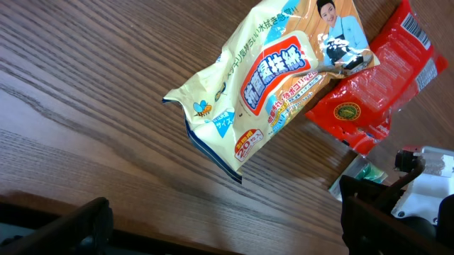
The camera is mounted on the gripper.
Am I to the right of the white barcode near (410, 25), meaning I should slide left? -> Nope
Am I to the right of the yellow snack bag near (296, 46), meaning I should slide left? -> Nope
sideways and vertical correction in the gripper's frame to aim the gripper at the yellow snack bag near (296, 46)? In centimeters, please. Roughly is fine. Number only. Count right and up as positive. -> [6, 5]
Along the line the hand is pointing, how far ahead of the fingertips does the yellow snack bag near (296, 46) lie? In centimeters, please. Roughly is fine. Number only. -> 15
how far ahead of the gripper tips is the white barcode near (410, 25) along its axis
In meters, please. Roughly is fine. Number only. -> 0.20
